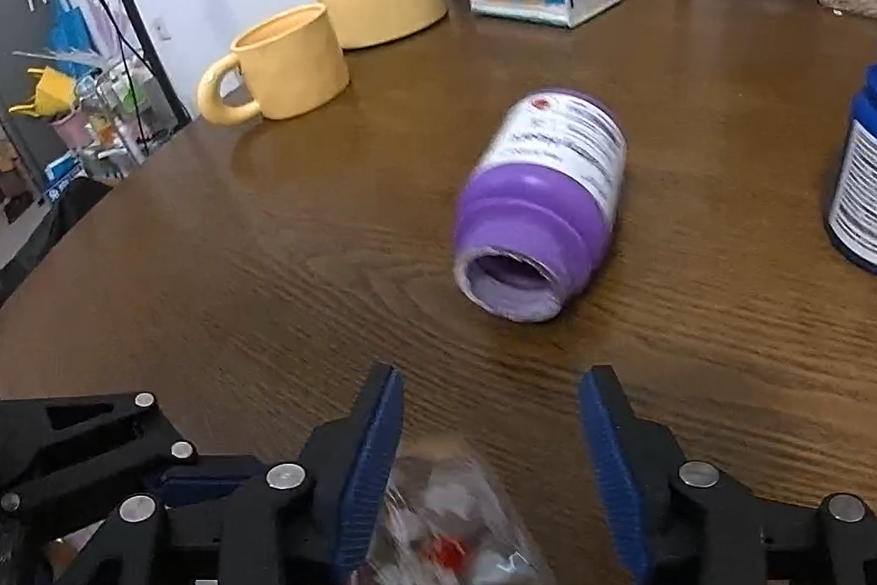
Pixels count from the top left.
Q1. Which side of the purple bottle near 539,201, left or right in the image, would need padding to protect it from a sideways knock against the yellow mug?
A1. left

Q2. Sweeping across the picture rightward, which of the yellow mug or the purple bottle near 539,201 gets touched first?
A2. the yellow mug

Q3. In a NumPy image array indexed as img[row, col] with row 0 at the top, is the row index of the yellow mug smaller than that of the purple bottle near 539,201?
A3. yes

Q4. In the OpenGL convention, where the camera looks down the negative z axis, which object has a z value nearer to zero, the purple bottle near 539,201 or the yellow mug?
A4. the purple bottle

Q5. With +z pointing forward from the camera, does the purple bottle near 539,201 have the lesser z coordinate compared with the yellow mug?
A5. yes

